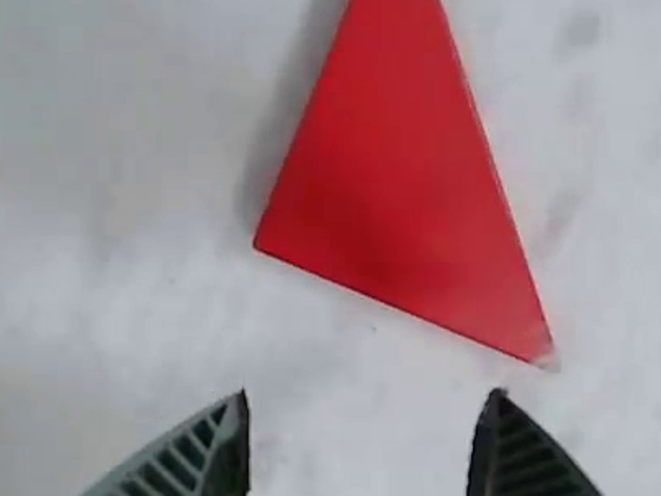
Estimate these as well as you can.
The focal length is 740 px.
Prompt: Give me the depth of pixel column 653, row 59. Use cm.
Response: Around 14.6 cm.

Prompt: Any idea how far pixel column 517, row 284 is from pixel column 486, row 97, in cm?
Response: Roughly 3.7 cm in a straight line.

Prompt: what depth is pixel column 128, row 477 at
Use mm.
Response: 99 mm.

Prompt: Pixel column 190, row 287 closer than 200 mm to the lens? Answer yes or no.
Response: yes

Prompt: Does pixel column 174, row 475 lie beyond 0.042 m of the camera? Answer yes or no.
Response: yes

